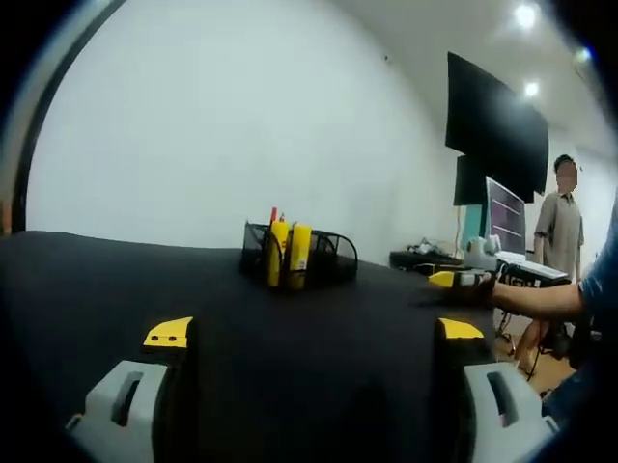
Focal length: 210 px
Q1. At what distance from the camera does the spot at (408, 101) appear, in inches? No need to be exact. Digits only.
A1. 52

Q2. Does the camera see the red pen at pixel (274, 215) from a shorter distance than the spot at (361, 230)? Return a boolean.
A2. True

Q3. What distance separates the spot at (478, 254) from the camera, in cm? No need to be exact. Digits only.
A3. 30

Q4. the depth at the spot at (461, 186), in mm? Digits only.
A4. 1030

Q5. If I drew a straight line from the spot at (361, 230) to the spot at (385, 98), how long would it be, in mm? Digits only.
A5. 918

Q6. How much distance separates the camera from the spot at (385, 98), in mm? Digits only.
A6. 1106

